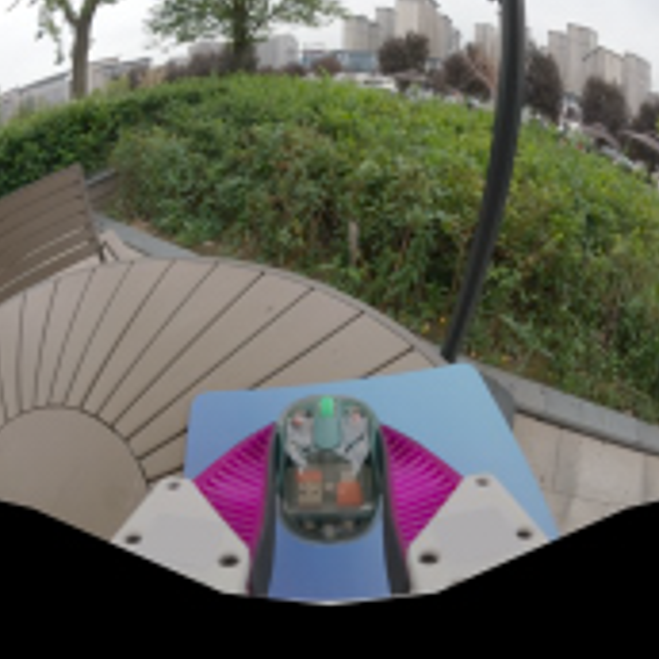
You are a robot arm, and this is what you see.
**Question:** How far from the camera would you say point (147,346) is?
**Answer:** 310 millimetres

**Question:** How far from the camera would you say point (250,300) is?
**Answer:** 377 millimetres

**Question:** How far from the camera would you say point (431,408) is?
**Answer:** 266 millimetres

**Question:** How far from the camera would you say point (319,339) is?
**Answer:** 335 millimetres

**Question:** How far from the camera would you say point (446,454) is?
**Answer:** 233 millimetres

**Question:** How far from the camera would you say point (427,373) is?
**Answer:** 295 millimetres

